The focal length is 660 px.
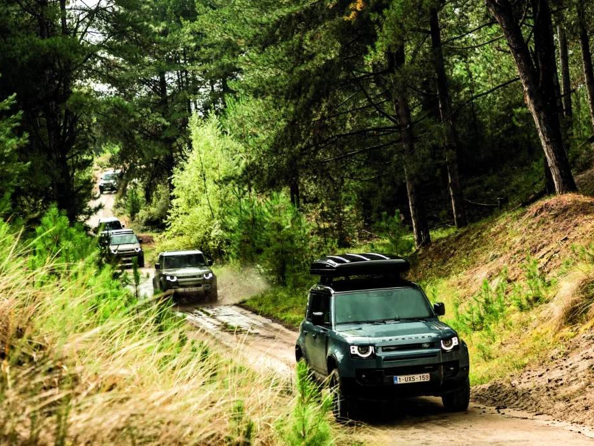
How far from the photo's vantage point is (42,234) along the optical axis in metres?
6.83

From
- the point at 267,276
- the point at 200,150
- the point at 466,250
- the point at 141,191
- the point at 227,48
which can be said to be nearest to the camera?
the point at 466,250

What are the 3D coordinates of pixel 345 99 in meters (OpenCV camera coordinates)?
(1.74, -4.44, 23.59)

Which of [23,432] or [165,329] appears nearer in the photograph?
[23,432]

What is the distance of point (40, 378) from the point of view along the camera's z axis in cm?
370

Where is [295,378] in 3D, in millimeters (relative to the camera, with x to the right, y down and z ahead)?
(-24, 1886, 7957)

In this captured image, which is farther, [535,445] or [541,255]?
[541,255]

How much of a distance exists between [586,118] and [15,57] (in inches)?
968

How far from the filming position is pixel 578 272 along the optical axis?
11509 mm

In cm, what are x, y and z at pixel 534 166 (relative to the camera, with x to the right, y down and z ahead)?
(712, -170, 1972)

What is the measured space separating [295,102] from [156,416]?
738 inches

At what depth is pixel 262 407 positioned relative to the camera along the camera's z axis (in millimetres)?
5654

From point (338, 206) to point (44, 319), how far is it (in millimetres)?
22609

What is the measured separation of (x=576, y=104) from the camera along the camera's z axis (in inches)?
1130

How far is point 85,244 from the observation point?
8.22 meters

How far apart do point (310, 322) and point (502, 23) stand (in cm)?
1076

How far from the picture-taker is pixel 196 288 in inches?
947

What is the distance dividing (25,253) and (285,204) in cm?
1705

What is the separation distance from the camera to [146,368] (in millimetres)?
4849

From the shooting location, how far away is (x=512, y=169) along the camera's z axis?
29.8 metres

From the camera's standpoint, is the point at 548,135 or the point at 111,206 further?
the point at 111,206

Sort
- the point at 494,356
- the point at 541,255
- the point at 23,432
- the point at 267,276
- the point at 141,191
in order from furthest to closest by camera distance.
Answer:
1. the point at 141,191
2. the point at 267,276
3. the point at 541,255
4. the point at 494,356
5. the point at 23,432

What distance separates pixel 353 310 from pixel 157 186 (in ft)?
169
